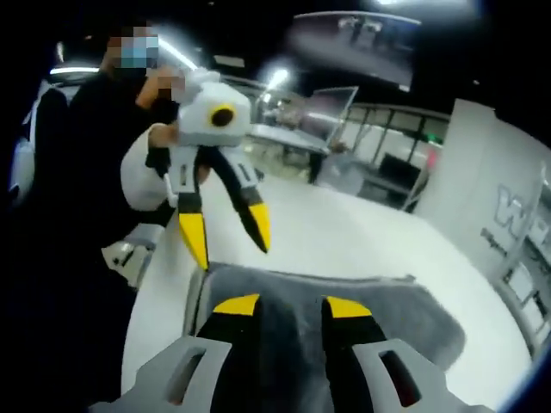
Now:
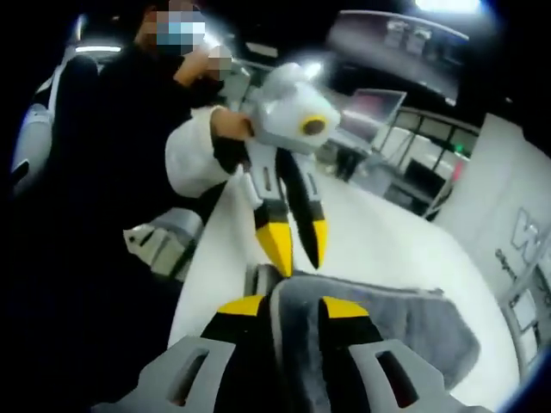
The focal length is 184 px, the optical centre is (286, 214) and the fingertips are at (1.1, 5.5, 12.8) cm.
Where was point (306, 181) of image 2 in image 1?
[237, 170]
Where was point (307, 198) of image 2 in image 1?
[239, 185]
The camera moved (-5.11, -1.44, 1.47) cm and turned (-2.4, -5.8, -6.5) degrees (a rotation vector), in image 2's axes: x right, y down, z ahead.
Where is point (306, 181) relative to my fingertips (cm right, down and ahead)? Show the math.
Same point in image 1: (237, 170)
Lens distortion: small
Without the rotation = (237, 170) rotated by (2.4, 5.8, 6.5) degrees = (262, 159)
Parallax in x = 262 - 306 = -44 px
Pixels from centre = 262 - 286 = -24 px
Depth = (focal length × move right - pixels from centre × move ahead) / parallax = (184 × (-5.11) - (-24) × 1.47) / (-44) = (-940.24 - (-35.28)) / (-44) = -904.96 / (-44) = 20.6 cm
Right of the camera = (x - centre x) × depth / focal length = (306 - 286) × 20.6 / 184 = 2.2 cm
Down from the camera = (y - centre y) × depth / focal length = (181 - 214) × 20.6 / 184 = -3.7 cm
From the fingertips = (right, down, depth) - fingertips = (2.2, -3.7, 20.6) - (1.1, 5.5, 12.8) = (1.1, -9.2, 7.8) cm
Between the fingers? no
